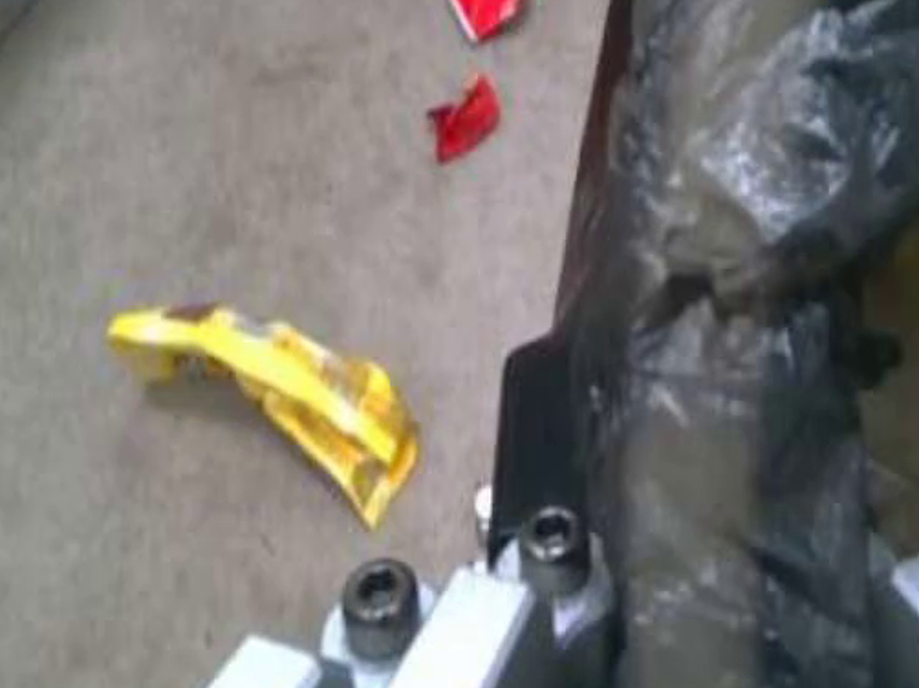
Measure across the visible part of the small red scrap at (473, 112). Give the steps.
Real size ≈ 6.4 cm
Edges: (436, 141), (497, 94)
Apparent size = √((497 - 436)² + (141 - 94)²) = 77 px
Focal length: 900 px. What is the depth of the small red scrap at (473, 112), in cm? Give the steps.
Depth = focal length · real size / apparent size = 900 · 6.4 / 77 = 74.8 cm
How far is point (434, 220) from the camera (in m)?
0.688
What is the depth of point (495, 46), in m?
0.822
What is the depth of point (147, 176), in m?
0.655
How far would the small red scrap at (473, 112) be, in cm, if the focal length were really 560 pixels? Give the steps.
Depth = focal length · real size / apparent size = 560 · 6.4 / 77 = 46.5 cm
